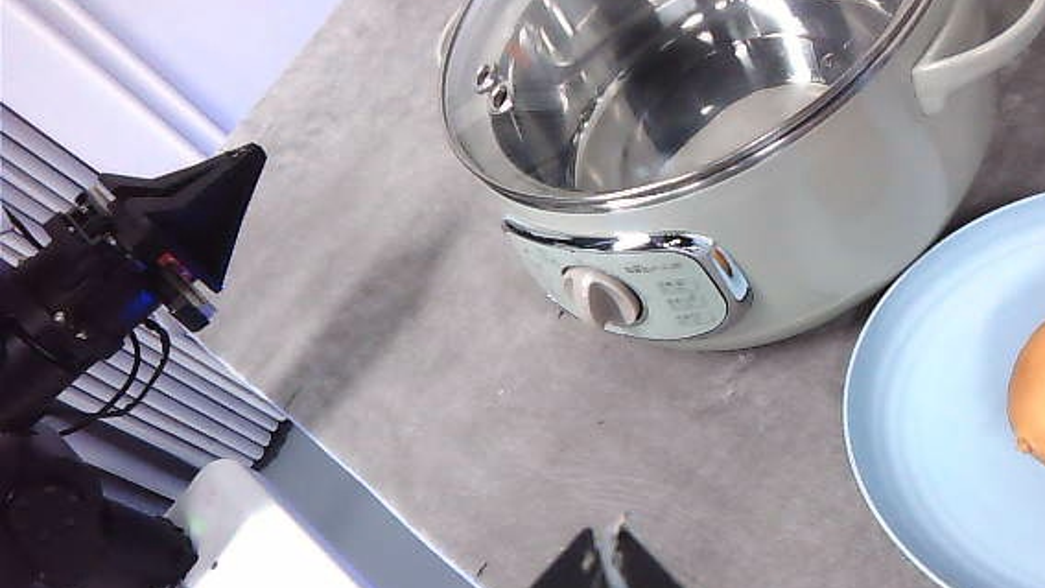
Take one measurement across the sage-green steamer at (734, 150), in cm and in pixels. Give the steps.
Physical size ≈ 24.2 cm
Endpoints: (452, 150), (985, 150)
Apparent size = 985 − 452 = 533 px
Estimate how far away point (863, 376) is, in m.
0.37
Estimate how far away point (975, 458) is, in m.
0.35
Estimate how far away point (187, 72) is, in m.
1.30
